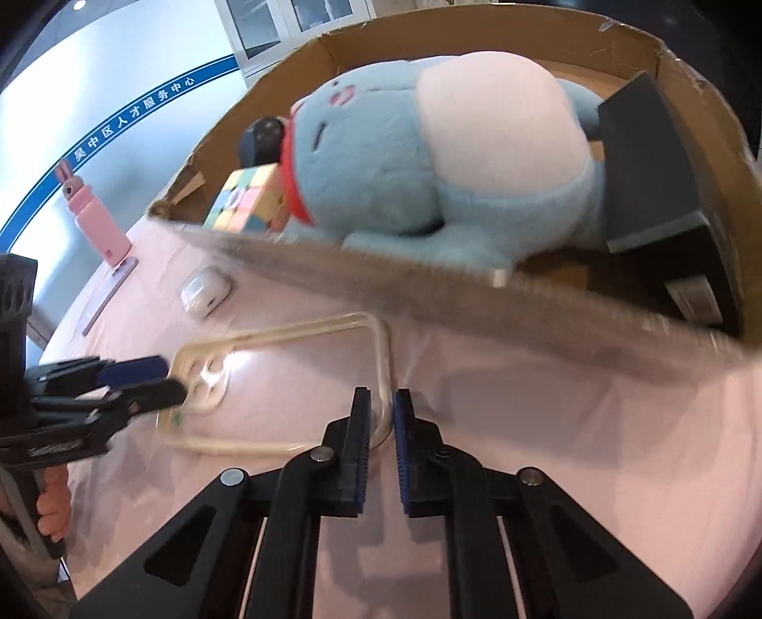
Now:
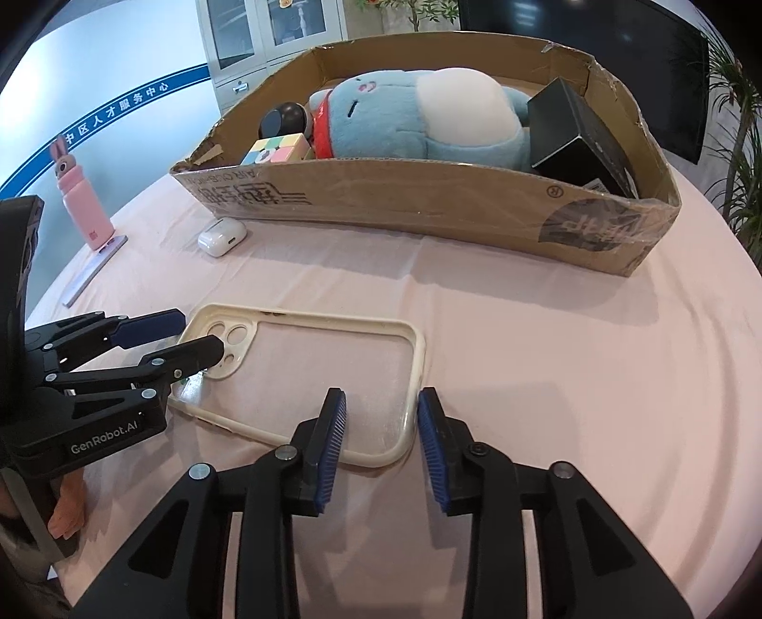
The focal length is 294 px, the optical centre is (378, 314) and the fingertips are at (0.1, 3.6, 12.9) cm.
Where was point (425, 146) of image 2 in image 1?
[433, 195]
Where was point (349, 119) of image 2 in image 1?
[315, 154]
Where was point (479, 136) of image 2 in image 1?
[522, 178]
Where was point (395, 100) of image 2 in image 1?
[382, 116]
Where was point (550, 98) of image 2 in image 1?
[633, 105]
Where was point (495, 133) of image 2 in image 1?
[549, 171]
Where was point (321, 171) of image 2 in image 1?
[275, 249]
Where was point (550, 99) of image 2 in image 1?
[633, 107]
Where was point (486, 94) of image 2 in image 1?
[536, 100]
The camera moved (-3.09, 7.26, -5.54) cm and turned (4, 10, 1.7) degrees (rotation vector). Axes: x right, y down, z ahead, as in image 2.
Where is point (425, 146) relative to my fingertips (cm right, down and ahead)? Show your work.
Same point in image 1: (433, 195)
Lens distortion: too large to triangulate
Depth by eye ≈ 17.7 cm
Right of the camera ≈ 3.2 cm
Down from the camera ≈ -11.6 cm
Offset = (right, down, depth) - fingertips = (3.2, -11.6, 17.7) - (0.1, 3.6, 12.9) = (3.1, -15.2, 4.8) cm
Would the fingertips close on that exact spot? no
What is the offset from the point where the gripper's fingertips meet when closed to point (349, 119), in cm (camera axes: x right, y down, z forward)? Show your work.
Same point in image 1: (315, 154)
Lens distortion: large, but it mostly cancels out here
With the camera's turn undone = (315, 154) rotated by (-4, -10, -1.7) degrees = (257, 174)
Parallax in x = 257 - 349 = -92 px
Pixels from centre = 257 - 378 = -121 px
Depth = (focal length * move right - pixels from centre * move ahead) / parallax = (294 * (-3.09) - (-121) * (-5.54)) / (-92) = (-908.46 - 670.34) / (-92) = -1578.8 / (-92) = 17.2 cm
Right of the camera ≈ -2.0 cm
Down from the camera ≈ -13.7 cm
Offset = (right, down, depth) - fingertips = (-2.0, -13.7, 17.2) - (0.1, 3.6, 12.9) = (-2.1, -17.3, 4.3) cm
Would the fingertips close on that exact spot? no
